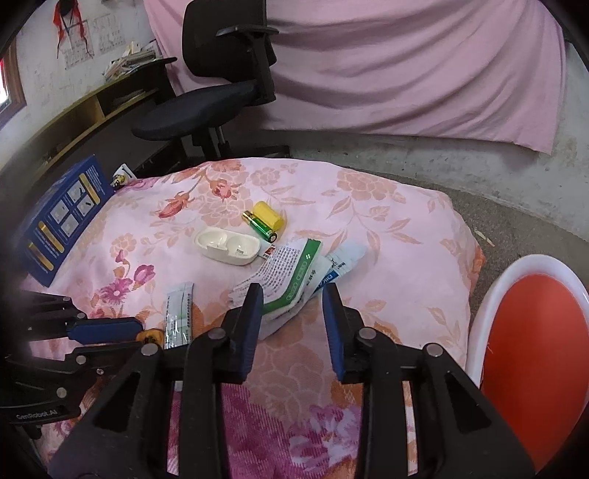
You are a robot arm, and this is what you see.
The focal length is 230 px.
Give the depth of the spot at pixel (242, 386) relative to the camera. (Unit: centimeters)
~10.1 centimeters.
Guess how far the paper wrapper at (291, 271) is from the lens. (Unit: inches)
~5.8 inches.
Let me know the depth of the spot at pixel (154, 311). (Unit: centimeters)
~13.5 centimeters.
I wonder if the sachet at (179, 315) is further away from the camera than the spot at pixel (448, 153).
No.
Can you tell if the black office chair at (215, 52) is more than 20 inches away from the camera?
Yes.
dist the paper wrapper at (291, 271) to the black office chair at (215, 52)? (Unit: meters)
~0.944 meters.
